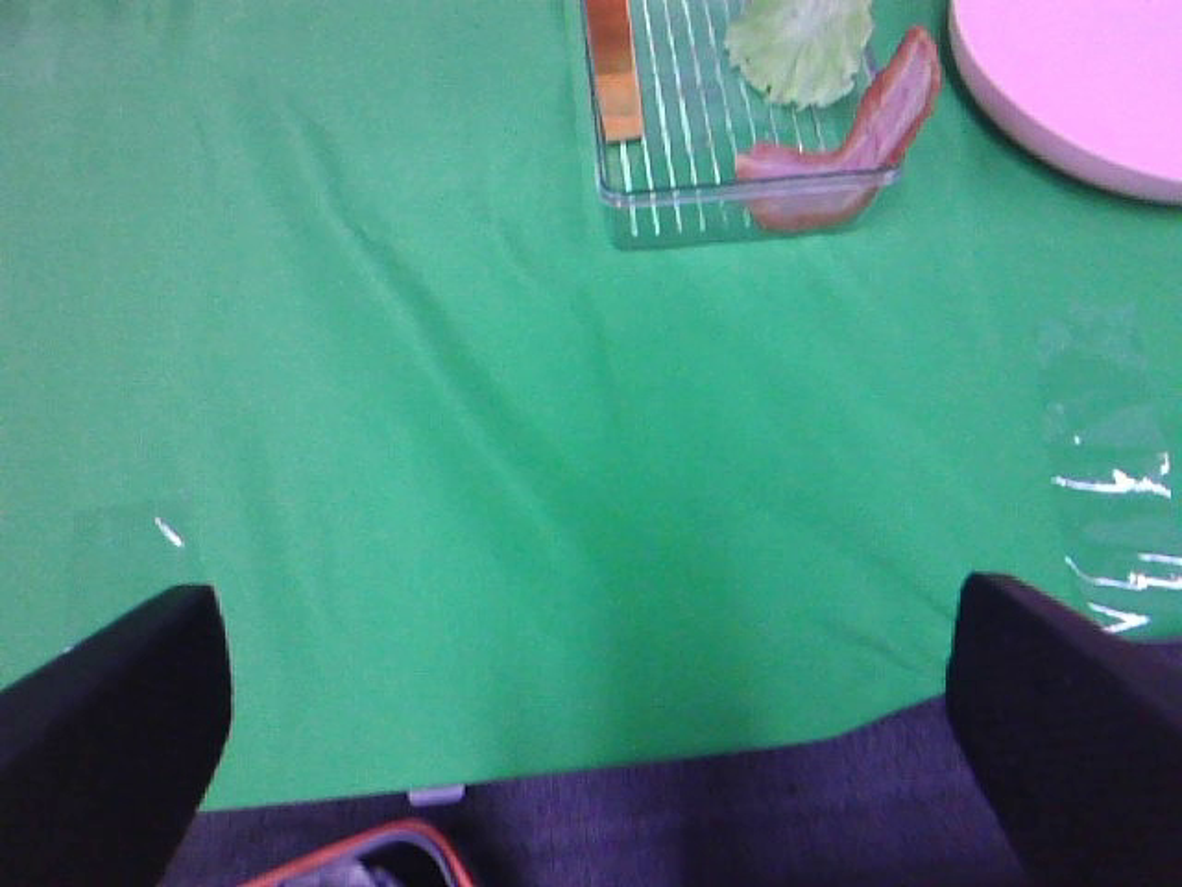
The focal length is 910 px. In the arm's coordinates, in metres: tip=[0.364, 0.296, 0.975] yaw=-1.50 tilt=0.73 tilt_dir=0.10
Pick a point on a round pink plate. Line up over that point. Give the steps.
Round pink plate: at (1077, 78)
Spot straight below the gripper: (588, 718)
Gap right in the image ≈ 0.236 m
Gap up in the image ≈ 0.295 m
Image right, in the arm's axes = (cos(yaw), sin(yaw)) = (cos(-1.50), sin(-1.50)) = (0.071, -0.997)
Image up, in the arm's axes = (-sin(yaw), cos(yaw)) = (0.997, 0.071)
Move = gap right * image right + gap up * image up = 0.236 * (0.071, -0.997) + 0.295 * (0.997, 0.071) = (0.311, -0.214) m
Goal = tip + move = (0.364, 0.296) + (0.311, -0.214) = (0.675, 0.082) m
Length of the move = sqrt(0.311^2 + (-0.214)^2) = 0.378 m
Lined up already (within 0.02 m)? 0.378 >= 0.02, so no
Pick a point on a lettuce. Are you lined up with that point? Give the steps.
Lettuce: at (795, 47)
Spot straight below the gripper: (588, 718)
Gap right in the image ≈ 0.107 m
Gap up in the image ≈ 0.331 m
Image right, in the arm's axes = (cos(yaw), sin(yaw)) = (cos(-1.50), sin(-1.50)) = (0.071, -0.997)
Image up, in the arm's axes = (-sin(yaw), cos(yaw)) = (0.997, 0.071)
Move = gap right * image right + gap up * image up = 0.107 * (0.071, -0.997) + 0.331 * (0.997, 0.071) = (0.338, -0.083) m
Goal = tip + move = (0.364, 0.296) + (0.338, -0.083) = (0.702, 0.213) m
Length of the move = sqrt(0.338^2 + (-0.083)^2) = 0.348 m
Lined up (within 0.02 m)? 0.348 >= 0.02, so no
